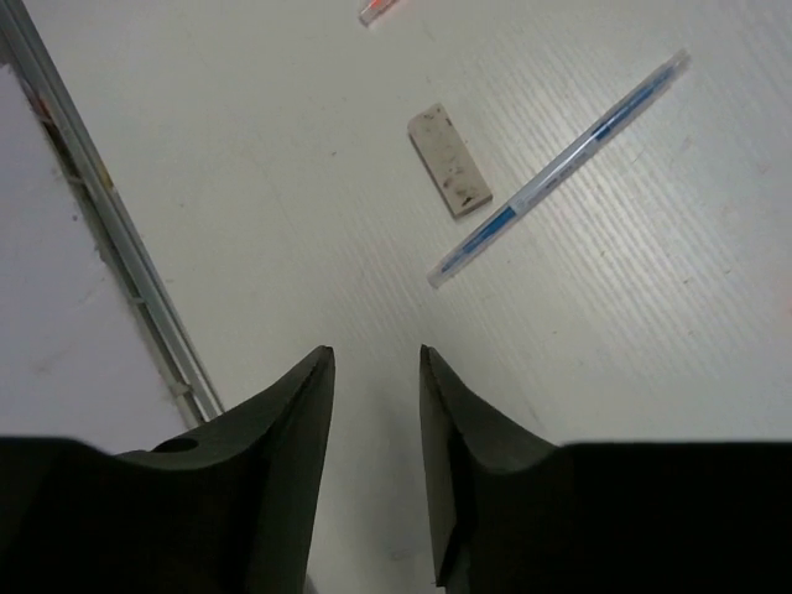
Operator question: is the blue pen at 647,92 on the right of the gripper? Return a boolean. True
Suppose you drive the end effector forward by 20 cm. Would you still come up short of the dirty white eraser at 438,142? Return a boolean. False
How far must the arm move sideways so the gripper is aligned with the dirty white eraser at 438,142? 2.6 cm right
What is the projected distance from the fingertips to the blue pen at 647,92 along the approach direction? 13.4 cm
